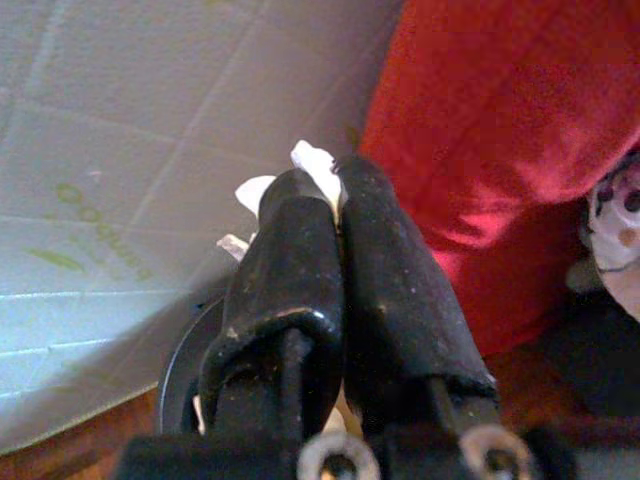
Prompt: I want to know how far the surface at (x=293, y=174) is from the camera. Give it in centimetres.
Response: 8.2

Prompt: Give me the direct distance from the surface at (x=593, y=75) to the surface at (x=293, y=174). Give it in centimetres.
Response: 18.6

Prompt: Would the surface at (x=107, y=205) be farther from the viewpoint than the surface at (x=134, y=414)? Reply YES or NO.
Response: NO

